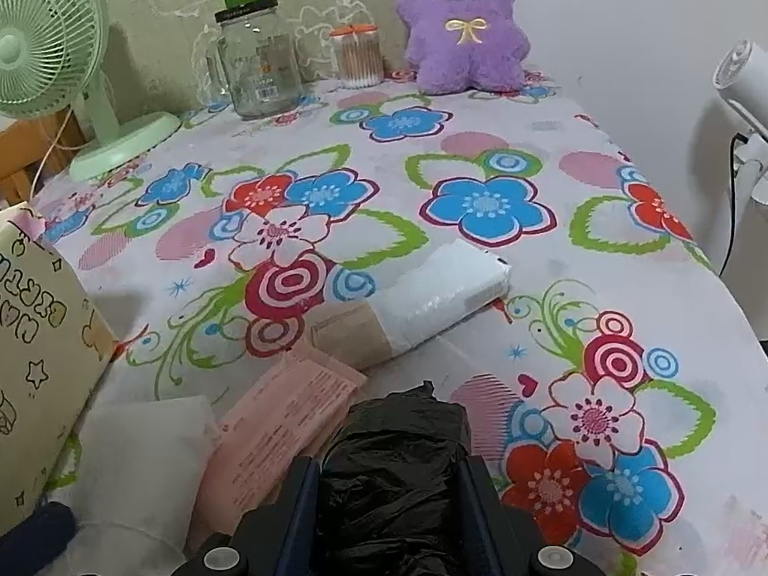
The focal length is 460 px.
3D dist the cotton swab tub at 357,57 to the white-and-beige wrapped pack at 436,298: 0.44 m
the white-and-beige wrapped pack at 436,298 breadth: 0.03 m
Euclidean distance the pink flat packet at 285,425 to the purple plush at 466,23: 0.46 m
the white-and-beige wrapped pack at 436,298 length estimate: 0.09 m
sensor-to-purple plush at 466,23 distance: 0.40 m
